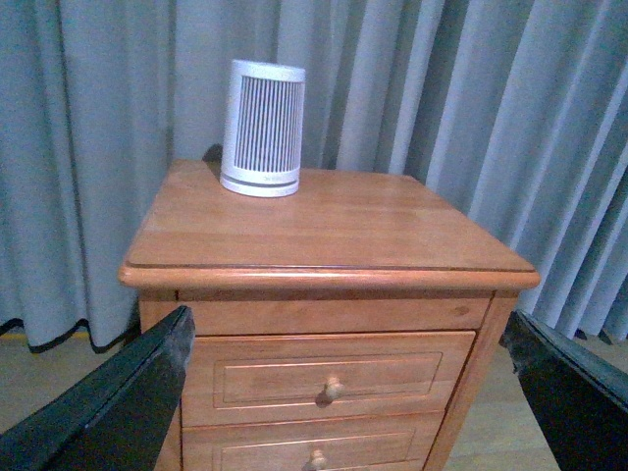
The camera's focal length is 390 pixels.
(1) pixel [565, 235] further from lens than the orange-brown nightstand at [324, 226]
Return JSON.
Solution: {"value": true}
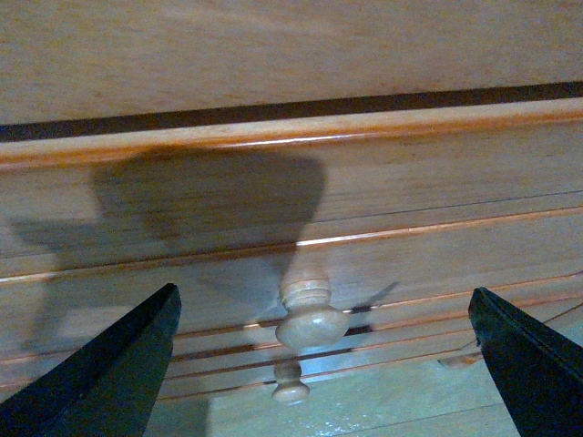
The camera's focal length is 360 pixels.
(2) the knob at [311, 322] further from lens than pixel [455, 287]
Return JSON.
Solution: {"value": false}
